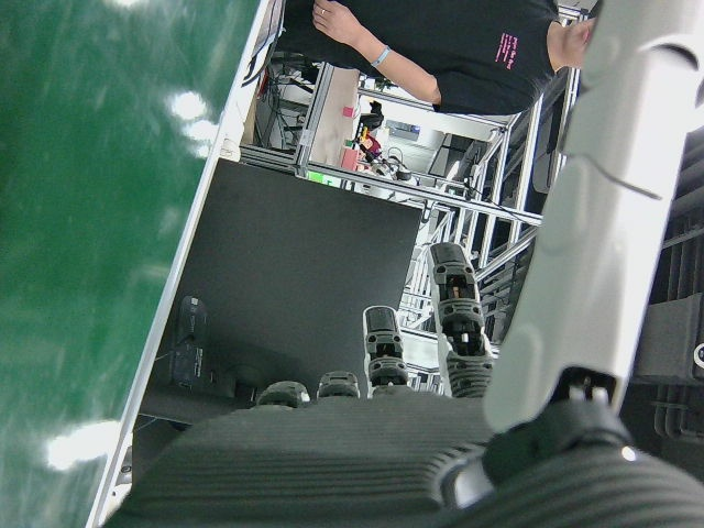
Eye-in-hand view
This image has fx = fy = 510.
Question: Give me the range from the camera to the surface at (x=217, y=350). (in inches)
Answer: about 25.2 inches

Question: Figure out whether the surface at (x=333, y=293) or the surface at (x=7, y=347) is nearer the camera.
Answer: the surface at (x=7, y=347)

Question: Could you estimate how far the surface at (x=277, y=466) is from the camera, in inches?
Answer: about 3.4 inches

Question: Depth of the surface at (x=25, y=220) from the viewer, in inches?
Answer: about 4.6 inches

